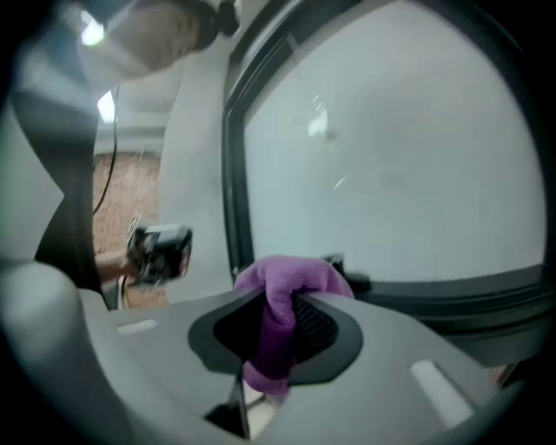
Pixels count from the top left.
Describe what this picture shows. A gripper holds a purple cloth in front of a white board with a dark frame, while a person on the left holds a dark device.
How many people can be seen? One person is partly visible.
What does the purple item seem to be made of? It seems to be made of soft fabric.
Which is further off, the cloth at (285, 300) or the point at (299, 178)? The point at (299, 178)
